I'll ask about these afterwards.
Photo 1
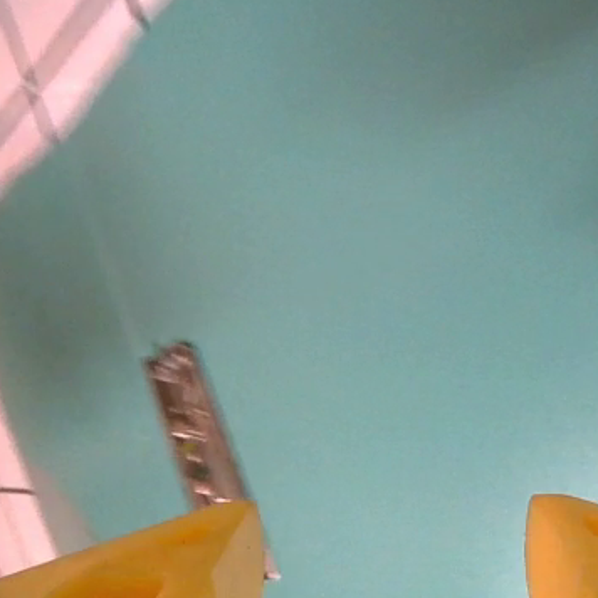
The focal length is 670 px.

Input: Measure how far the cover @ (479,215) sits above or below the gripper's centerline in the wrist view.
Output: up by 1.7 cm
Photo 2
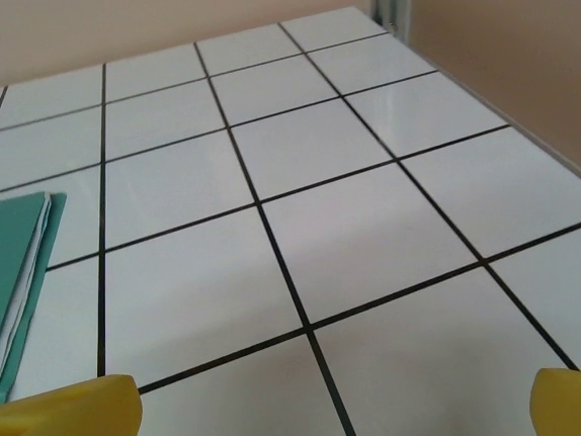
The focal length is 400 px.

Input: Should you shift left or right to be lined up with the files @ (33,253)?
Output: left
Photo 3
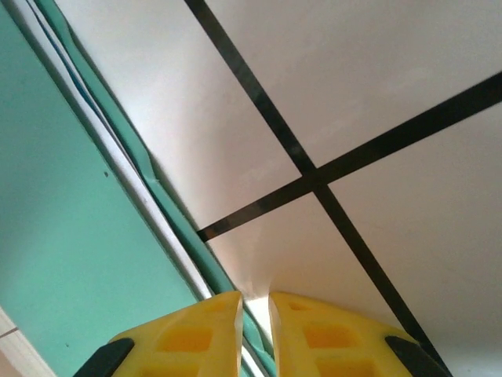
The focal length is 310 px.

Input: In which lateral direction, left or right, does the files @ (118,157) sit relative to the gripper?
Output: left
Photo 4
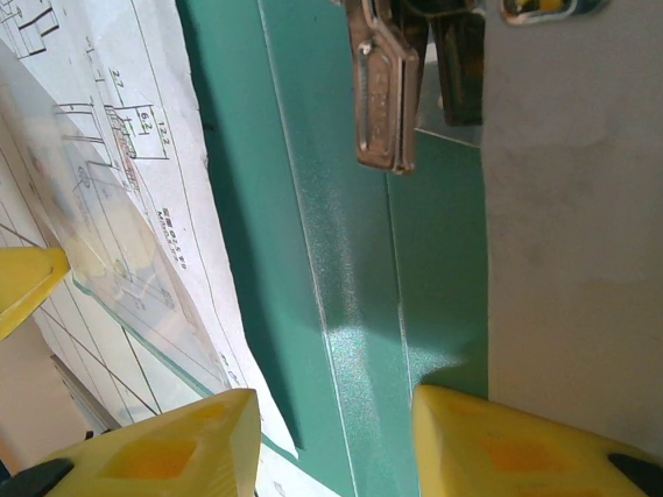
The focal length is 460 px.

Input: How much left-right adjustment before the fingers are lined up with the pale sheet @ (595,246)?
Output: right by 3.0 cm
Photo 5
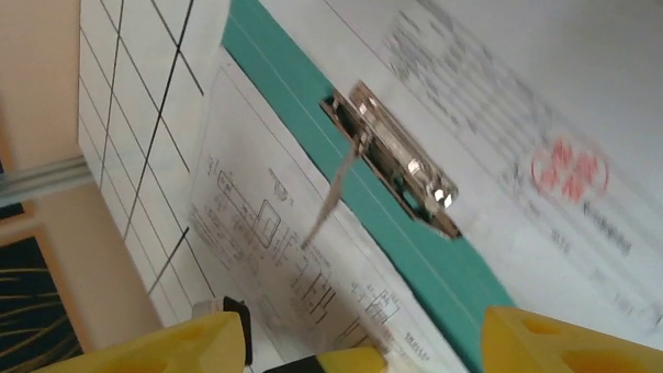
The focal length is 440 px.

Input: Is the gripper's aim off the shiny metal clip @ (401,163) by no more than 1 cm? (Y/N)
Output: N
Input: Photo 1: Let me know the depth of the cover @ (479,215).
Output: about 15.8 cm
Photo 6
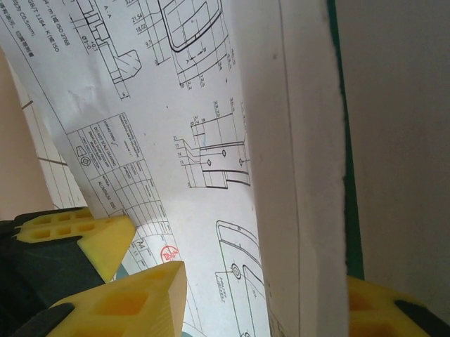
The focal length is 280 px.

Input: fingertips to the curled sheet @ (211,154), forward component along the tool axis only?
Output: about 5.8 cm
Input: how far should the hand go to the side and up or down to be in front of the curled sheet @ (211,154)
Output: left by 0.9 cm; up by 1.9 cm
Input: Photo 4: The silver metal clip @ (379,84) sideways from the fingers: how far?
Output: right by 0.5 cm
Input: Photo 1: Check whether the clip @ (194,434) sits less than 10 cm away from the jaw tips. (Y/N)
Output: N
